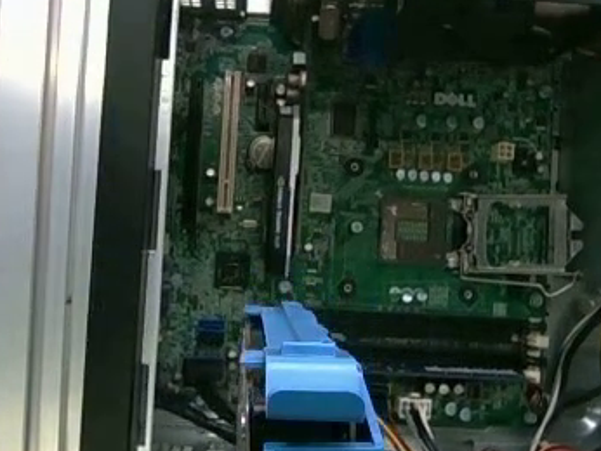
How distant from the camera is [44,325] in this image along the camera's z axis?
42.7cm

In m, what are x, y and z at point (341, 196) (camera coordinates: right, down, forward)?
(0.025, -0.018, 0.429)

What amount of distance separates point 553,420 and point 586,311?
0.073 m

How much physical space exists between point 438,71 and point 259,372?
33.6 cm

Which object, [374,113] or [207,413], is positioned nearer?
[207,413]

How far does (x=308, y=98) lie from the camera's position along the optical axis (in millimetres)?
430

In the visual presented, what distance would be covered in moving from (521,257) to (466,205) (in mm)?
48

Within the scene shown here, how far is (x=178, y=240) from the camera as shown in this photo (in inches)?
16.42

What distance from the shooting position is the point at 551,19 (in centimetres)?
32.2

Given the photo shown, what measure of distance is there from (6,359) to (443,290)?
0.912 ft

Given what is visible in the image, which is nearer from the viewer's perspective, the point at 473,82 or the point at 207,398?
the point at 207,398

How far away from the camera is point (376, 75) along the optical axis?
17.09 inches

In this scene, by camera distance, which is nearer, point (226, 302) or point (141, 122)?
point (141, 122)

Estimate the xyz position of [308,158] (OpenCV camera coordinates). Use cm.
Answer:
(0.4, -4.1, 42.9)

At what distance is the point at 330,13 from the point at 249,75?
6.2 cm

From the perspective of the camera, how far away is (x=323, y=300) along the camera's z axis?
0.424 metres

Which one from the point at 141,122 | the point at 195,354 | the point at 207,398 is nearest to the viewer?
the point at 141,122

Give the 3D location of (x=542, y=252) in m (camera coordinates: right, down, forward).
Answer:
(0.149, 0.017, 0.436)

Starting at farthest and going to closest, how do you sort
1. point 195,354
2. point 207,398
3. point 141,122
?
point 195,354, point 207,398, point 141,122

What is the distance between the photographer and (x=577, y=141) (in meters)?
0.428

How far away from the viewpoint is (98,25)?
0.439m

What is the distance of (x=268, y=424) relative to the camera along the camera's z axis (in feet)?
0.408

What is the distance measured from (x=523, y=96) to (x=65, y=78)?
0.292 metres
